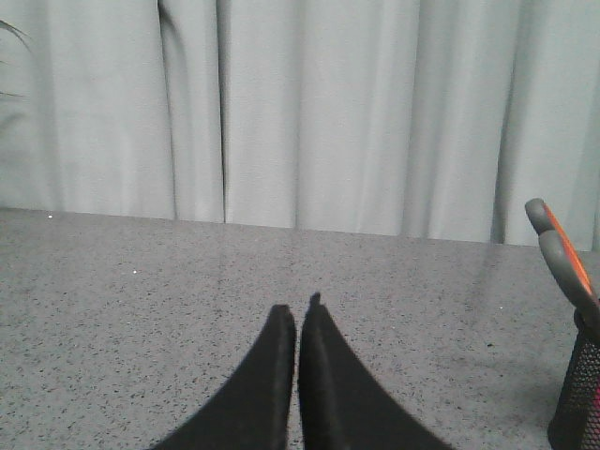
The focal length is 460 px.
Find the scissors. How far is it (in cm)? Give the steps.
Position in the image: (567, 269)
Endpoints: (552, 274), (579, 259)
Apparent span = sqrt((579 - 552)^2 + (274 - 259)^2) = 31 px
Physical span ≈ 1.8 cm
Depth = focal length * physical span / apparent span = 460 * 1.8 / 31 = 26.7 cm
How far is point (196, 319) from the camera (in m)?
0.432
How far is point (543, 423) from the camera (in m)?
0.340
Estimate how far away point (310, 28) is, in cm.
63.1
